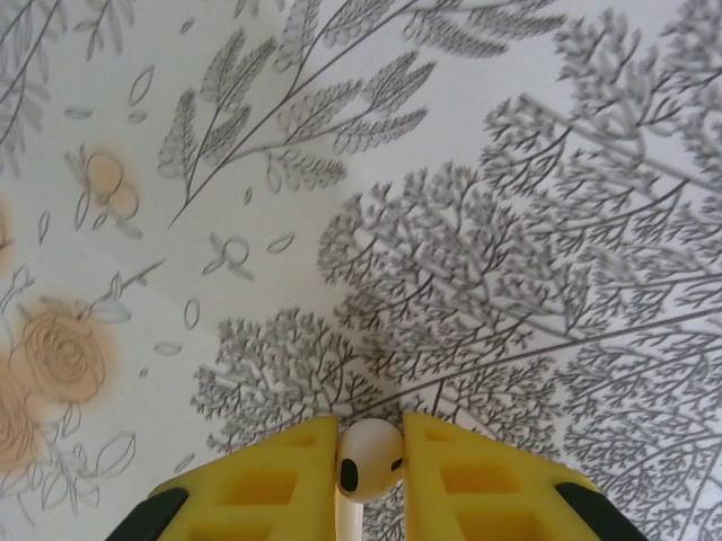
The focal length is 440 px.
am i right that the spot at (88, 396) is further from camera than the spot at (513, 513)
yes
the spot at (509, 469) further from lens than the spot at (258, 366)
no
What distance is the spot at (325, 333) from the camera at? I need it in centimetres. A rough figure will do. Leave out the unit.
9
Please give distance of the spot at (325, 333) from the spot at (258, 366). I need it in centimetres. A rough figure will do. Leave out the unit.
2
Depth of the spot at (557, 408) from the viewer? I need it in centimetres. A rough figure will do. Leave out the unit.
8
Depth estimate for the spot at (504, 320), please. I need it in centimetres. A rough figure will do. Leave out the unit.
8
